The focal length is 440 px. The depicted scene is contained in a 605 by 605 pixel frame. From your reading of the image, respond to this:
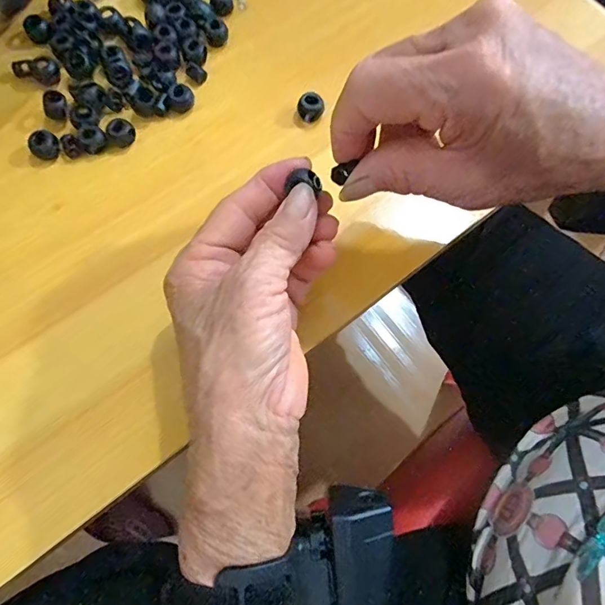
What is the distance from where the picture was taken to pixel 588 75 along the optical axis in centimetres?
16.4

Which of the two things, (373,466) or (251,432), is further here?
(373,466)

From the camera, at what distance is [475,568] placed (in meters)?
0.277

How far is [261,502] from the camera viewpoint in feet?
0.583

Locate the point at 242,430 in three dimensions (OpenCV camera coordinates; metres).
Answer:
(-0.023, 0.050, 0.172)

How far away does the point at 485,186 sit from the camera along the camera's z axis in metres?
0.181

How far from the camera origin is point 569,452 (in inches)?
10.66

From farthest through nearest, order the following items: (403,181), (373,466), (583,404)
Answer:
1. (373,466)
2. (583,404)
3. (403,181)

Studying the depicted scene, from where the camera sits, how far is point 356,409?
0.734 metres

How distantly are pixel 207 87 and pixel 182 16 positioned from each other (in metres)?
0.058

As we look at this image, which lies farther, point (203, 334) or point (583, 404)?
point (583, 404)

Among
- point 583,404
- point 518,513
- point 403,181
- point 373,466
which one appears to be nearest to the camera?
point 403,181

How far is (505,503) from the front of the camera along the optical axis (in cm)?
28.3

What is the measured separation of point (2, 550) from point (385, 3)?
43.2 cm

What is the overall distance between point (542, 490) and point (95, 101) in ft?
1.216

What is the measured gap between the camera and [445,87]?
0.502 ft

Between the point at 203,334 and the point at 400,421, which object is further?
the point at 400,421

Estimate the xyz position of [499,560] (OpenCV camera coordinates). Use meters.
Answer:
(0.116, 0.152, 0.260)

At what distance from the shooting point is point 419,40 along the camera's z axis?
16.9 cm

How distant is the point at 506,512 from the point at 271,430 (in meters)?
0.187

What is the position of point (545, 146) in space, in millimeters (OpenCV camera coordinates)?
(90, -58, 165)

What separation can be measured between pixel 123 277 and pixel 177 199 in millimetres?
61

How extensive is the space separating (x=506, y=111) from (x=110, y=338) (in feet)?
0.753
